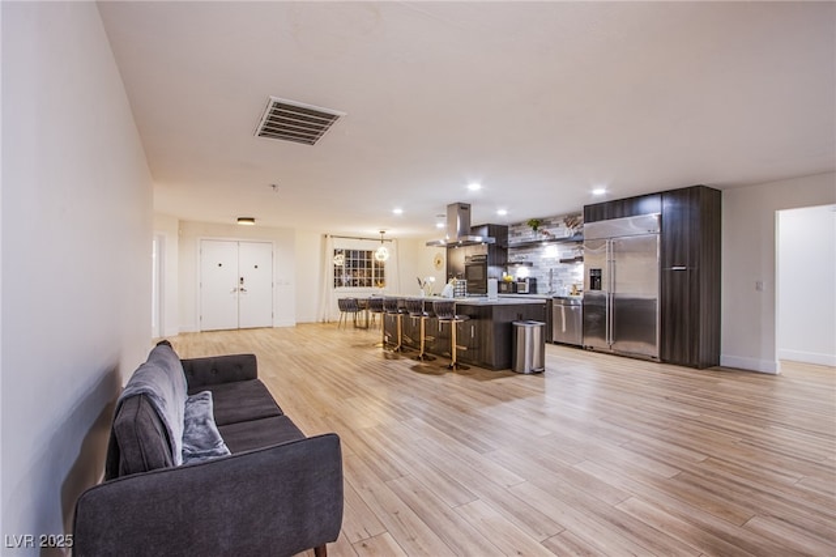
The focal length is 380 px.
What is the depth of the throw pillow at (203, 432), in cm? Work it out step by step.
Endpoints: (206, 390), (206, 460)
Physical size ≈ 35.2 cm
Size in pixels = 460 - 390 = 70 px
Distance from the camera = focal length × physical size / size in pixels = 380 × 35.2 / 70 = 191.1 cm
